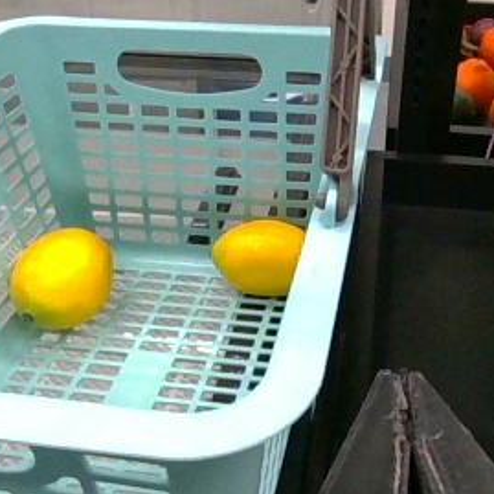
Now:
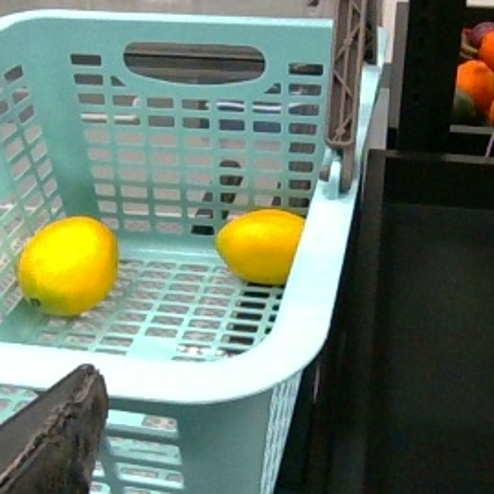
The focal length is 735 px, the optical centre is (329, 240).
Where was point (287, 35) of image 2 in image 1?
[284, 44]
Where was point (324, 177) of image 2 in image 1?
[320, 204]
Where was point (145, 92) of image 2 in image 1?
[140, 100]
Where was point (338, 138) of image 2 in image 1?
[335, 165]
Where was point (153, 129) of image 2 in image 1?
[148, 136]
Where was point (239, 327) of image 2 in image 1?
[236, 341]
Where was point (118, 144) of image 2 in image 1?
[112, 152]
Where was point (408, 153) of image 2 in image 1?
[408, 154]
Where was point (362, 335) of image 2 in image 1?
[360, 345]
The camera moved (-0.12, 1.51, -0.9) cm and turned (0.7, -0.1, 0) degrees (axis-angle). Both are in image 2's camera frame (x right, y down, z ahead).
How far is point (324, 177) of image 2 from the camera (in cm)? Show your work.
Match in image 1: (320, 204)
Lens distortion: small
Corrected for the turn = (320, 204) rotated by (-0.7, 0.1, 0) degrees = (321, 213)
Shift in y = 213 - 177 = 36 px
Pixels from centre = 213 - 240 = -27 px
Depth = (focal length * move down - pixels from centre * move ahead) / shift = (735 * 1.51 - (-27) * (-0.9)) / 36 = (1109.85 - 24.3) / 36 = 1085.55 / 36 = 30.2 cm
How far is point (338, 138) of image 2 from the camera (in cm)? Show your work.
Match in image 1: (335, 165)
Lens distortion: small
Corrected for the turn = (335, 165) rotated by (-0.7, 0.1, 0) degrees = (336, 174)
Shift in y = 174 - 138 = 36 px
Pixels from centre = 174 - 240 = -66 px
Depth = (focal length * move down - pixels from centre * move ahead) / shift = (735 * 1.51 - (-66) * (-0.9)) / 36 = (1109.85 - 59.4) / 36 = 1050.45 / 36 = 29.2 cm
